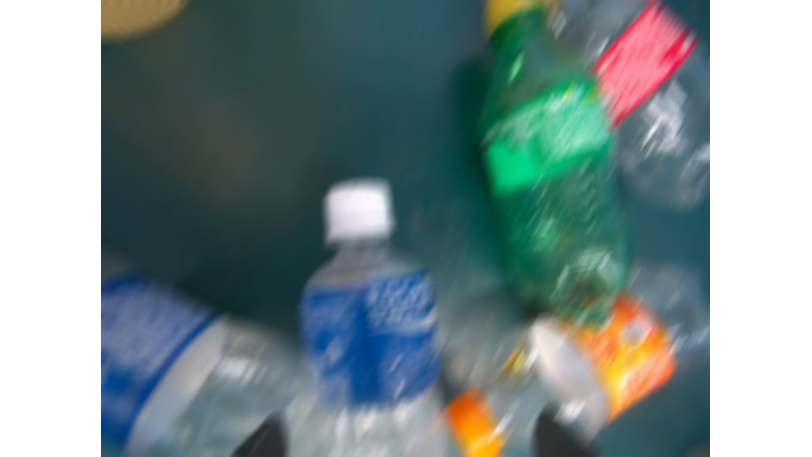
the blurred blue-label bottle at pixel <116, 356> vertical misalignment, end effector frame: 1.1 centimetres up
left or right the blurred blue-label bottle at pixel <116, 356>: left
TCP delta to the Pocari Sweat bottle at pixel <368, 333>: 1.3 centimetres to the left, 1.0 centimetres up, 3.0 centimetres forward
